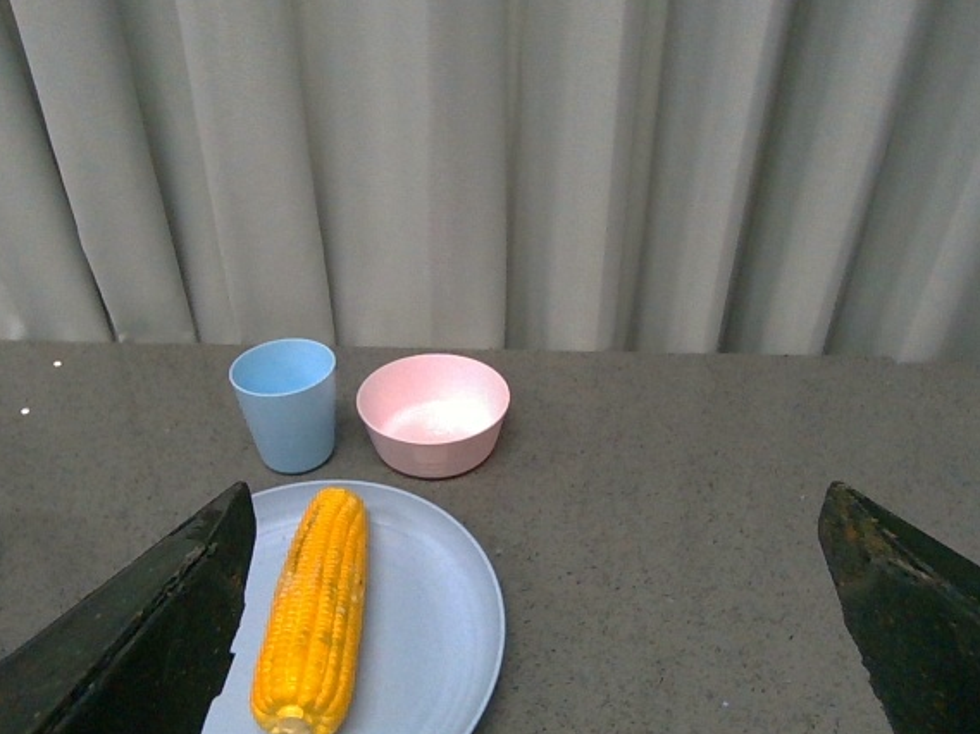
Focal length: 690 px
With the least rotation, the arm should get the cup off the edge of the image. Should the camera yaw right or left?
Right.
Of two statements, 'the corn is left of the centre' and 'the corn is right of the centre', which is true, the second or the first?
The first.
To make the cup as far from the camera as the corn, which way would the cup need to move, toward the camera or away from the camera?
Toward the camera.
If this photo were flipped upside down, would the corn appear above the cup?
Yes.
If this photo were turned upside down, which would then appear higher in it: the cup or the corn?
The corn.
